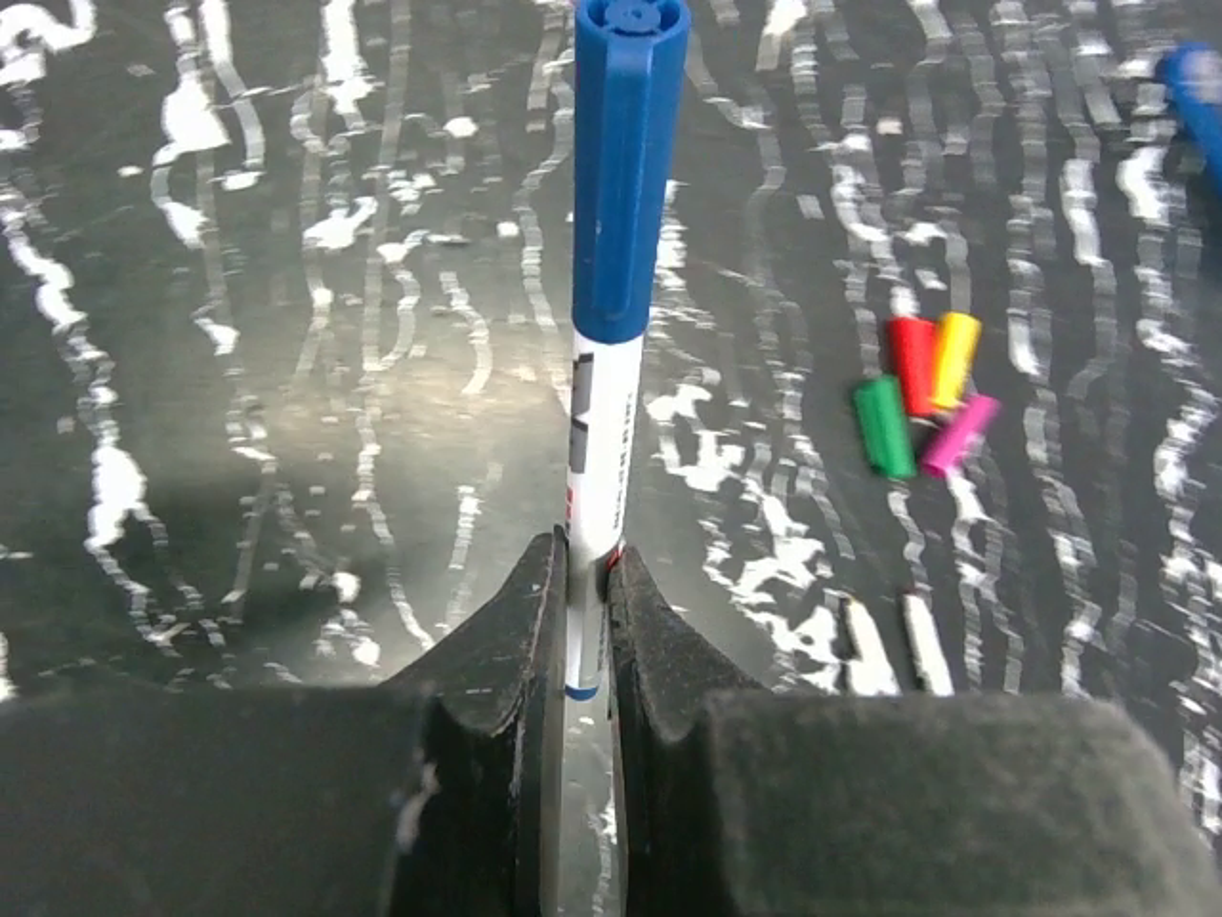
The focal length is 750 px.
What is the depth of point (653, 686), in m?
0.078
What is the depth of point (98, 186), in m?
0.207
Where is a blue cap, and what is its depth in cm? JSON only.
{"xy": [631, 48], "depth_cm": 7.8}
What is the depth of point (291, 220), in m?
0.226
